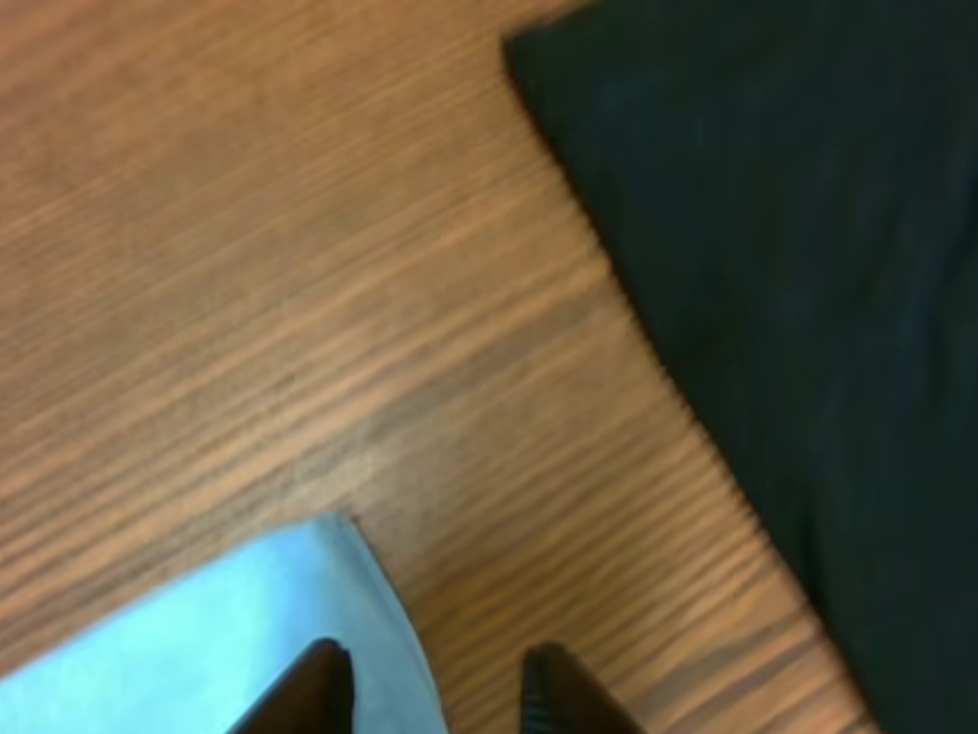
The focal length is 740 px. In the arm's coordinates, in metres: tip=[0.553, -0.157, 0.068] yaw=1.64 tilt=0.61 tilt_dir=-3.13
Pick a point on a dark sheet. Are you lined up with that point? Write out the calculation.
Dark sheet: pixel (853, 273)
Spot straight below the gripper: (422, 625)
Gap right in the picture ~ 0.103 m
Gap up in the picture ~ 0.083 m
Picture right, in the arm's axes = (cos(yaw), sin(yaw)) = (cos(1.64), sin(1.64)) = (-0.069, 0.998)
Picture up, in the arm's axes = (-sin(yaw), cos(yaw)) = (-0.998, -0.069)
Move = gap right * picture right + gap up * picture up = 0.103 * (-0.069, 0.998) + 0.083 * (-0.998, -0.069) = (-0.090, 0.097) m
Goal = tip + move = (0.553, -0.157) + (-0.090, 0.097) = (0.463, -0.060) m
Distance to move = sqrt((-0.090)**2 + 0.097**2) = 0.132 m
Lined up (within 0.02 m)? 0.132 >= 0.02, so no
